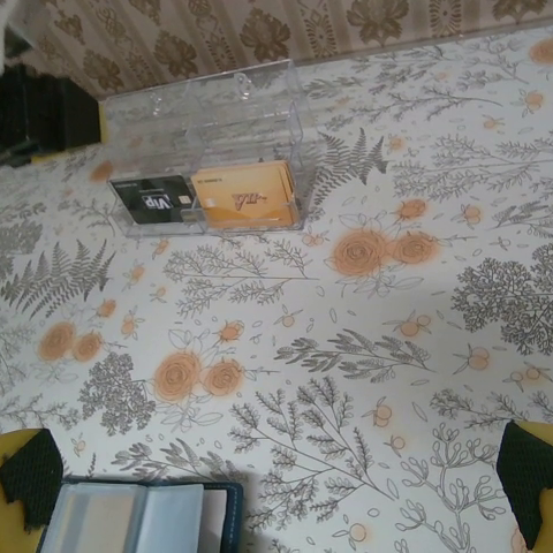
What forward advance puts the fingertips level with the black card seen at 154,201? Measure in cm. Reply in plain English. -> The approach depth from the fingertips to the black card seen at 154,201 is about 35.5cm.
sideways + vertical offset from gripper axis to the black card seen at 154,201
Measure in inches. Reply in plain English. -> To center the black card seen at 154,201 on the tool axis, the gripper moves 4.5in left and 1.8in down.
